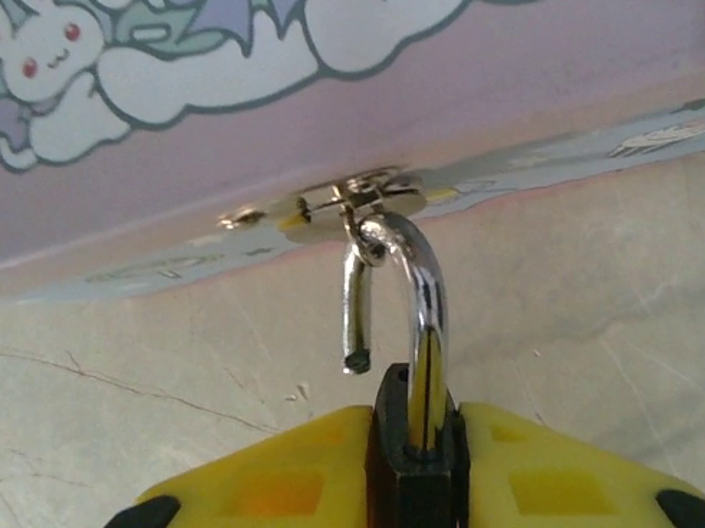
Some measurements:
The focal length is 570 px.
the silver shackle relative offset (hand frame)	0 cm to the left / 4 cm up / 1 cm back
